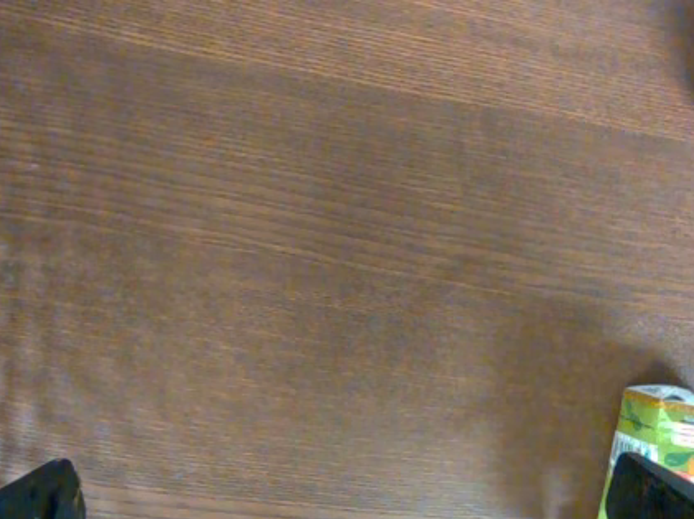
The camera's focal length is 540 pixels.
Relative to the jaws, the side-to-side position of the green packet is 17 cm right.
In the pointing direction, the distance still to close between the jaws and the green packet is 14 cm.
